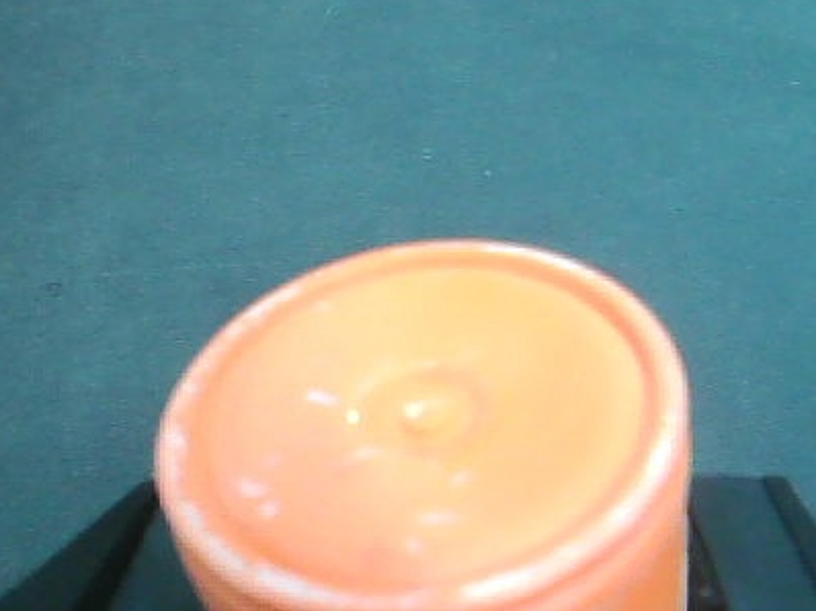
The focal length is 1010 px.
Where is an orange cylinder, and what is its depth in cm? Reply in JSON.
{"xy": [423, 460], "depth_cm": 8.0}
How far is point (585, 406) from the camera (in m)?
0.083
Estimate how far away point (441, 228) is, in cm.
50.4
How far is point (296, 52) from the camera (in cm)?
62.2
